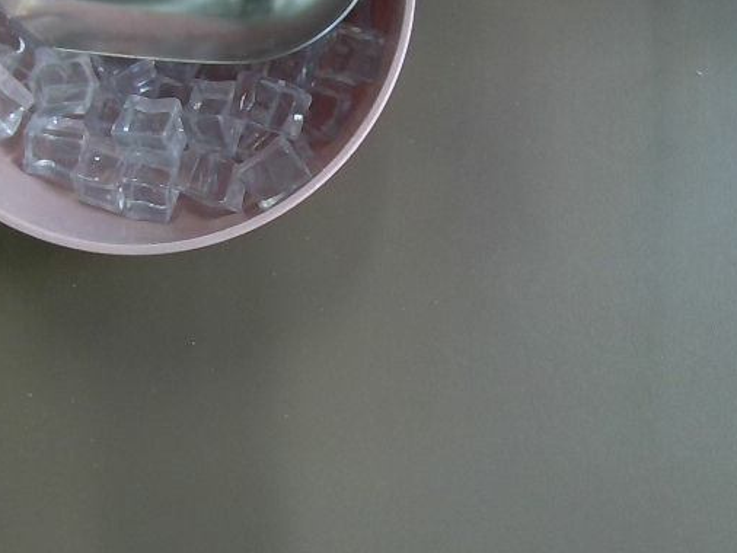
Could you estimate how far the spot at pixel 498,261 is from the camera in mm? A rough figure will do.
=> Around 337 millimeters
What's the distance to the spot at pixel 539,262 from the camera position in mm? A rough figure will do.
=> Around 338 millimeters
Checking: how far is the spot at pixel 498,31 from the spot at pixel 382,265 in mm? A rough figure will do.
=> Around 131 millimeters
Estimate depth: the spot at pixel 382,265. Report lengths in mm. A rough figure will do.
=> Around 334 millimeters
From the viewpoint of this shot, is the spot at pixel 688,451 under 560 millimeters away? Return a boolean.
=> True
Camera-to-spot at pixel 176,502 range in mm? A rough figure will do.
=> Around 326 millimeters
The spot at pixel 498,31 is how far from the camera in mm? A rough figure will do.
=> Around 339 millimeters
Checking: how far is the spot at pixel 691,435 from my camera right now in mm? A rough figure will do.
=> Around 339 millimeters
